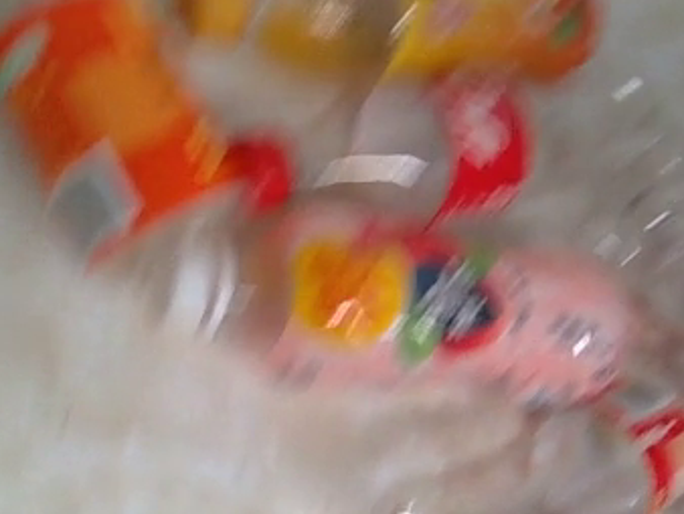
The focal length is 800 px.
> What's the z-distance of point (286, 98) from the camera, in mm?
Point (286, 98) lies at roughly 339 mm from the camera.
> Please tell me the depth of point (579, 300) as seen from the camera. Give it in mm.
The picture puts point (579, 300) at a depth of 332 mm.
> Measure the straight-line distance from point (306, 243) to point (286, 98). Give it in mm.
The distance of point (306, 243) from point (286, 98) is about 90 mm.
